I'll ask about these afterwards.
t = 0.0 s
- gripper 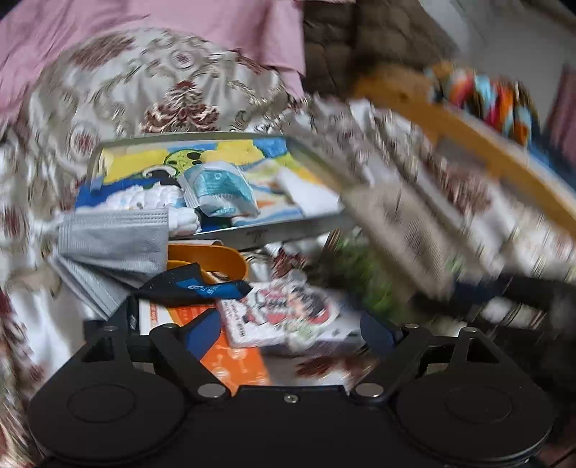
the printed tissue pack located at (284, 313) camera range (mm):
188
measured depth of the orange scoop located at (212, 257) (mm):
216
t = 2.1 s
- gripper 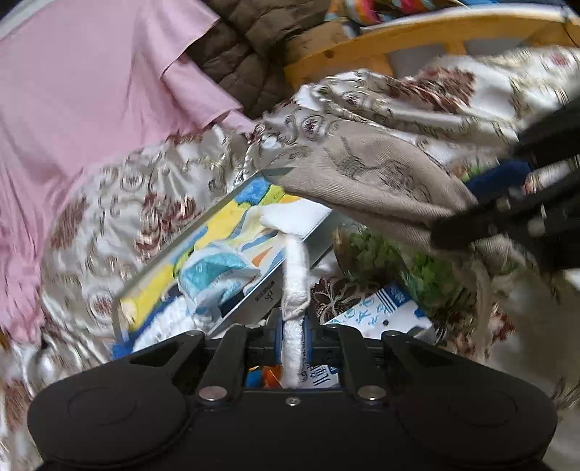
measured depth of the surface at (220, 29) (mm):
566
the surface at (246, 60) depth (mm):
625
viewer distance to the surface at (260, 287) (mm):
234
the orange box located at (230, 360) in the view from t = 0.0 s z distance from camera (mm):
149
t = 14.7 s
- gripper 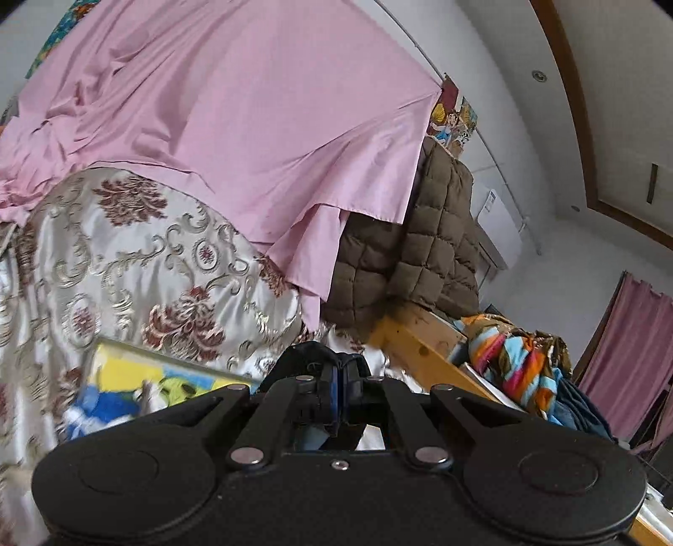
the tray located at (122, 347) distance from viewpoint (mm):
359
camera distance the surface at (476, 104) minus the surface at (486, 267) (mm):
-731
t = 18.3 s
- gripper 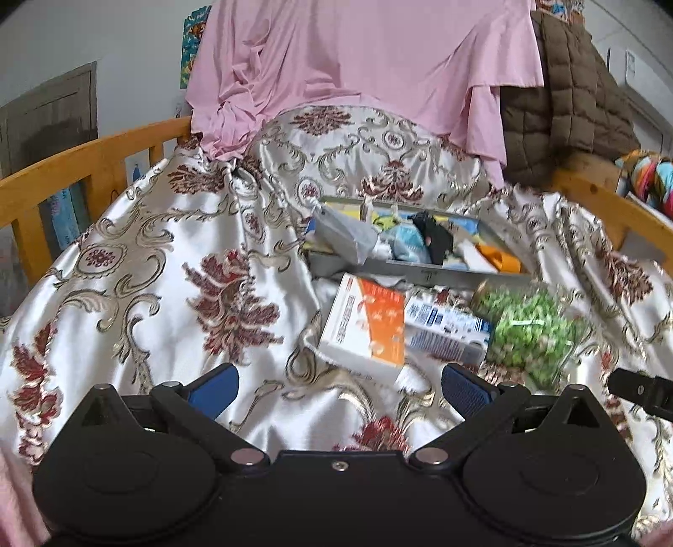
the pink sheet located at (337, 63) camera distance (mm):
871
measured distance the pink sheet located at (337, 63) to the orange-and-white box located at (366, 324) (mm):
993
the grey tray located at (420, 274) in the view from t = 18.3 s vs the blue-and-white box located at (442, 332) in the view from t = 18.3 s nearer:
blue-and-white box
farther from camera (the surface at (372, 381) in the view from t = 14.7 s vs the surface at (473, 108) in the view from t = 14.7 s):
surface at (473, 108) in the view from t = 14.7 s
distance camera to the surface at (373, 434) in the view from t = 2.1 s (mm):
45
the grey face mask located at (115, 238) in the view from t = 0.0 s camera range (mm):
144
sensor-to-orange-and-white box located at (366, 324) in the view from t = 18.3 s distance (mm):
292
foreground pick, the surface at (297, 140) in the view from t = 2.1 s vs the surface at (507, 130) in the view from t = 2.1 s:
surface at (507, 130) in the view from t = 2.1 s
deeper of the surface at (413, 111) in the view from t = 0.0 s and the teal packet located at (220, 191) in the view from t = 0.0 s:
surface at (413, 111) in the view from t = 0.0 s
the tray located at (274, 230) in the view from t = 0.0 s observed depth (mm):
268
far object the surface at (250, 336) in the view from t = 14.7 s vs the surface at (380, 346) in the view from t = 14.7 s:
surface at (380, 346) in the view from t = 14.7 s
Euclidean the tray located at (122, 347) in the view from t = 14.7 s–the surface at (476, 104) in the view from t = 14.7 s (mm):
1847
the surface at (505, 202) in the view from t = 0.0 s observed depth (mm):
363
